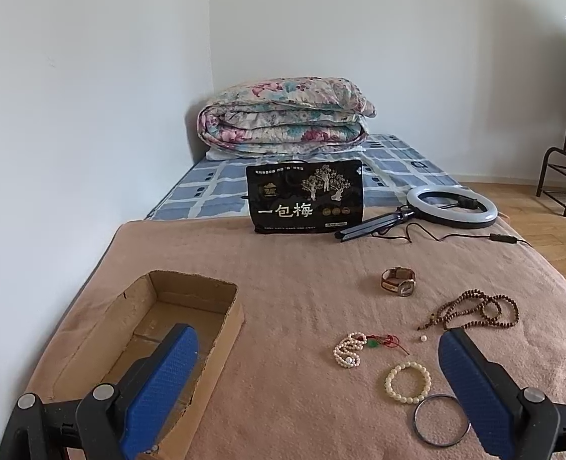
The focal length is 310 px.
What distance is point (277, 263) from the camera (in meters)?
0.572

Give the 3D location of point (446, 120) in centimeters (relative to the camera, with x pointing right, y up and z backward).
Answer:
(99.0, 69.6, -163.8)

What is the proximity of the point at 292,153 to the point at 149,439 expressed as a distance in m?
1.279

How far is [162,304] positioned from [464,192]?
2.710ft

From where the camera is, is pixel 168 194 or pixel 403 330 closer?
pixel 403 330

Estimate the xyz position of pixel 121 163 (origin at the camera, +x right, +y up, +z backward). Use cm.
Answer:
(-42.8, 17.7, -72.5)

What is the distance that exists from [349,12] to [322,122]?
80.1cm

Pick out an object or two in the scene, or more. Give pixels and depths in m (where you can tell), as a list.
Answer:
- wristwatch (398,281): 0.496 m
- black snack bag (307,199): 0.632 m
- tan blanket (293,427): 0.286 m
- open empty cardboard box (172,317)
- brown bead necklace (474,310)
- folded floral quilt (284,116): 1.227 m

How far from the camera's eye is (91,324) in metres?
0.434

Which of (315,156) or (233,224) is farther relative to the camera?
(315,156)

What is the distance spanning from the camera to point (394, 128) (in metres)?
1.690

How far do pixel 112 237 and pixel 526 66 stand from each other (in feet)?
7.973

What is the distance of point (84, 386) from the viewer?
0.985ft

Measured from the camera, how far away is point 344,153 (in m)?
1.281

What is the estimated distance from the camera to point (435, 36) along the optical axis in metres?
1.404

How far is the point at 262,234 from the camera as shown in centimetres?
67.2

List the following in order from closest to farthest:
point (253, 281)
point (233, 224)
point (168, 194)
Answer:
1. point (253, 281)
2. point (233, 224)
3. point (168, 194)

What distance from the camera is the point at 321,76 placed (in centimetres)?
157.2
